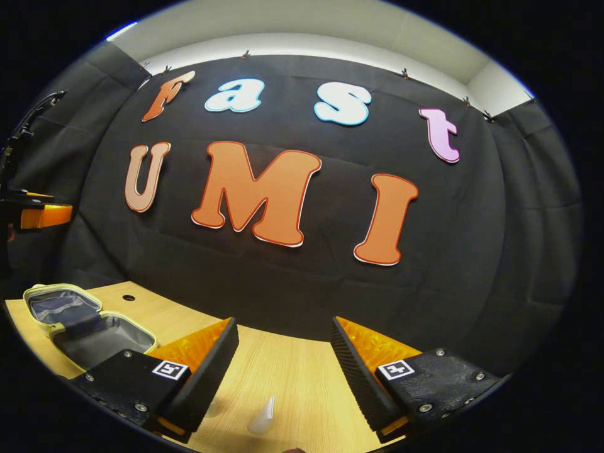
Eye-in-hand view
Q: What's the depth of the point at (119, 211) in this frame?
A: 23.6 inches
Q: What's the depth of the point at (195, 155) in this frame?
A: 22.9 inches
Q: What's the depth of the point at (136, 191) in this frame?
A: 23.3 inches
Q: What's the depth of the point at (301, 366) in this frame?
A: 17.8 inches
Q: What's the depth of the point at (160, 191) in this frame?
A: 23.1 inches
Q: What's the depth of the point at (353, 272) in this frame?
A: 23.1 inches
